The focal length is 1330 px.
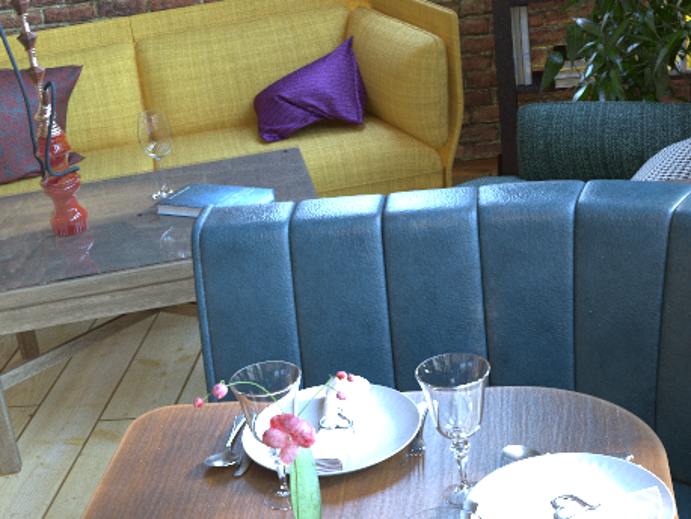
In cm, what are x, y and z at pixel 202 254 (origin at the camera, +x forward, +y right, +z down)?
(243, -26, -1)

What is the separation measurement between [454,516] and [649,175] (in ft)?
5.15

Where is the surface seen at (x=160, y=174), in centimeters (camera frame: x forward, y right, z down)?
(382, -53, -24)

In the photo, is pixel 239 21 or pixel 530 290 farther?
pixel 239 21

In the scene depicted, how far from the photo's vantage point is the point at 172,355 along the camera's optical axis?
3879 millimetres

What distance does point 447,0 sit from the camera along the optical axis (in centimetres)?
478

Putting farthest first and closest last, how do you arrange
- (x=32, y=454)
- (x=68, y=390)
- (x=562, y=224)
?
1. (x=68, y=390)
2. (x=32, y=454)
3. (x=562, y=224)

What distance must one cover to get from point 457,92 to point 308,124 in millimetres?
509

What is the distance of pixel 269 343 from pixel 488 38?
2627 mm

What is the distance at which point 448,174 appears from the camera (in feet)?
14.0

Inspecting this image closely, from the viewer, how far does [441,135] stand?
13.8 ft

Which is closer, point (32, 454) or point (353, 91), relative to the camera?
point (32, 454)

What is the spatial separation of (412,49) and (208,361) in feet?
6.39

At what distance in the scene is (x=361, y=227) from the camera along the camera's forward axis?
2.39 metres

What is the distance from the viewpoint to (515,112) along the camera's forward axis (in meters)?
4.54

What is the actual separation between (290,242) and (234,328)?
19cm

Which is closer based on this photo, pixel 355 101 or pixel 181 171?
pixel 181 171

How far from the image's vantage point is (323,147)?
4.25 m

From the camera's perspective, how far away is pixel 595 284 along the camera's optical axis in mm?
2311

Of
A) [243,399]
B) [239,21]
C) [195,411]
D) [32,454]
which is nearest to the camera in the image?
[243,399]

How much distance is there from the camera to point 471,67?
15.9 feet

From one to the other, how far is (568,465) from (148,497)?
598 mm

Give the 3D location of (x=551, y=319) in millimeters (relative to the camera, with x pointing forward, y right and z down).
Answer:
(2347, 363, 106)
